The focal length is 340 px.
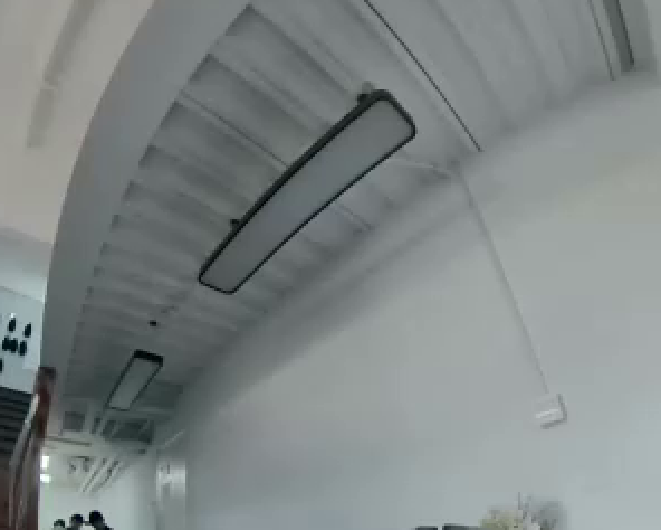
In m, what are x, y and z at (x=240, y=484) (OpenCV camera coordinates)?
(-0.689, 1.385, 2.011)

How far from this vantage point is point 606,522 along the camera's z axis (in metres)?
0.523

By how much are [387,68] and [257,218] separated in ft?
2.620

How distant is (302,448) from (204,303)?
1.306 metres

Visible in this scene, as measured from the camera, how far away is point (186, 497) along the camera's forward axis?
8.645 ft

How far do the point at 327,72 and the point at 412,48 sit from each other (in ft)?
1.138

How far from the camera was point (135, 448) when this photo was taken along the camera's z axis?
3.909 metres

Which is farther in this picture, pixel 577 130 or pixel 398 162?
pixel 398 162

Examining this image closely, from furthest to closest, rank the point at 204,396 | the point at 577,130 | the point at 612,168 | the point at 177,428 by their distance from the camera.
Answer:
the point at 177,428 → the point at 204,396 → the point at 577,130 → the point at 612,168

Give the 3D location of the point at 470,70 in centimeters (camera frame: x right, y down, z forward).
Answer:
(53.0, -86.7, 135.3)

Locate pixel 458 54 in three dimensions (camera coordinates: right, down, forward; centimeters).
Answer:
(46.2, -90.3, 131.1)

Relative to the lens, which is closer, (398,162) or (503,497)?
(503,497)

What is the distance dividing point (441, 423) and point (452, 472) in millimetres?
192

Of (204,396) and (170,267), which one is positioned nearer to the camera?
(170,267)

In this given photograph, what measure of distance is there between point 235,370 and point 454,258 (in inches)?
77.48

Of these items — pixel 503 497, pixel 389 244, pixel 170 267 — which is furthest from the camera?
pixel 170 267

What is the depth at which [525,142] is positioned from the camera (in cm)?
144.0

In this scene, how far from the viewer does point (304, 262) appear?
225.0 centimetres

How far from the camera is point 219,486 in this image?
7.267 feet

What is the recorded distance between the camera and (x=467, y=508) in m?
0.860

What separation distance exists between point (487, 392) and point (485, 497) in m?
0.370

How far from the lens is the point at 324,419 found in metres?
1.614

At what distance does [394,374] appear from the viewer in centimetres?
139.0
